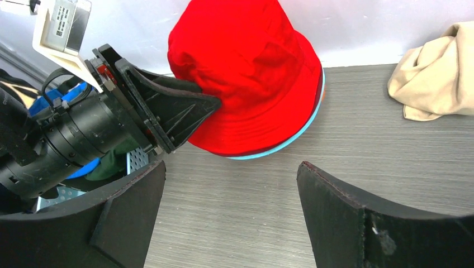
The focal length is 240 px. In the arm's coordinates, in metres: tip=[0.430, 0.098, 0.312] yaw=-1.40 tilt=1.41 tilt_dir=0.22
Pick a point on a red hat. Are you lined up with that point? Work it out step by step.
Red hat: pixel (239, 52)
Going straight down, the gripper lands at: (284, 234)
Error right in the picture ≈ -0.005 m
Error up in the picture ≈ 0.158 m
Picture right, in the arm's axes = (cos(yaw), sin(yaw)) = (cos(-1.40), sin(-1.40)) = (0.170, -0.985)
Picture up, in the arm's axes = (-sin(yaw), cos(yaw)) = (0.985, 0.170)
Move = error right × picture right + error up × picture up = -0.005 × (0.170, -0.985) + 0.158 × (0.985, 0.170) = (0.155, 0.032) m
Target = tip + move = (0.430, 0.098) + (0.155, 0.032) = (0.585, 0.130) m
Distance to move = √(0.155² + 0.032²) = 0.158 m
Lined up (within 0.02 m)? 0.158 ≥ 0.02, so no
